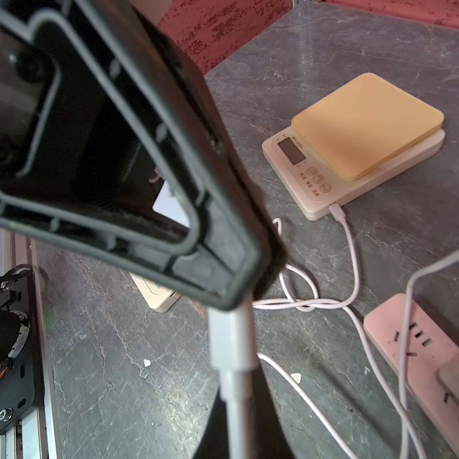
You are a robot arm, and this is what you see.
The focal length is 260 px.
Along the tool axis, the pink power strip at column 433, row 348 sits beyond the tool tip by 7 cm.
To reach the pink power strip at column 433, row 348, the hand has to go right.
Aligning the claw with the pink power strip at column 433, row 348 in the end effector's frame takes 15 cm right and 7 cm down.
